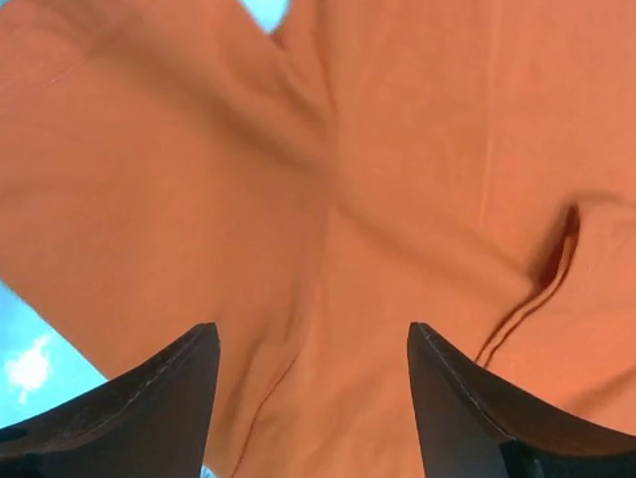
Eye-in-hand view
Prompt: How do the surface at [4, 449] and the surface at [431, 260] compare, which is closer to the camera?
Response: the surface at [4, 449]

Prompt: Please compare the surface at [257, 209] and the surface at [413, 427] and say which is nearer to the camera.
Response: the surface at [257, 209]

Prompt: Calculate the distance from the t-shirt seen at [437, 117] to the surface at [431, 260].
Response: 6.3 centimetres

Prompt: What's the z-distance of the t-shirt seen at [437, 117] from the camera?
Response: 22.6 centimetres

